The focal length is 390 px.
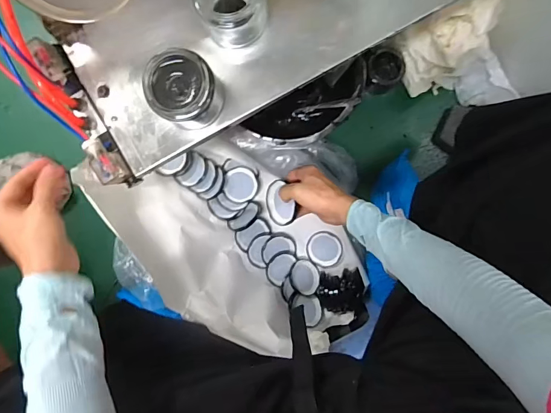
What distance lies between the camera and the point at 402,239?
1.347 feet

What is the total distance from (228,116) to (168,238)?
30.3 centimetres

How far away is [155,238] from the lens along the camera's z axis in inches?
25.09

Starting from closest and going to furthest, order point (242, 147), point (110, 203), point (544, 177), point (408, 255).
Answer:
point (544, 177), point (408, 255), point (110, 203), point (242, 147)

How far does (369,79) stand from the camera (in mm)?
683

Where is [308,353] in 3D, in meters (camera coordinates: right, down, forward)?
(0.041, 0.179, 0.477)

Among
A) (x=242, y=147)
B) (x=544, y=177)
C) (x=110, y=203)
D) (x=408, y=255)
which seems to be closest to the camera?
(x=544, y=177)

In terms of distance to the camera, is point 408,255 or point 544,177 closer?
point 544,177

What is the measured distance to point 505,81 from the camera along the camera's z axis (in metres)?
0.65

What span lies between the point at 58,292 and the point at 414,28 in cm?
61.2

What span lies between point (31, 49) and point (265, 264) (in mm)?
467

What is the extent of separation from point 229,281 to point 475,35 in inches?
21.55

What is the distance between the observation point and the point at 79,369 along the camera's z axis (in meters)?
0.34

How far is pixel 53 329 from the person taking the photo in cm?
33.3

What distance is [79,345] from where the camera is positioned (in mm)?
344

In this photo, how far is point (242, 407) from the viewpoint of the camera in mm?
450

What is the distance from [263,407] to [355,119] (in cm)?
51.4

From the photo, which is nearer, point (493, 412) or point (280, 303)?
point (493, 412)

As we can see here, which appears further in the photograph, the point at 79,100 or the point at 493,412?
the point at 79,100

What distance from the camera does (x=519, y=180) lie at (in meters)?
0.35

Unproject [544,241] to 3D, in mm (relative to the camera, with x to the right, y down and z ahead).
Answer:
(238, 31, 343)

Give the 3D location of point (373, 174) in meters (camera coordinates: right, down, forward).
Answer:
(0.189, -0.062, 0.745)

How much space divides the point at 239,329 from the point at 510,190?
413mm
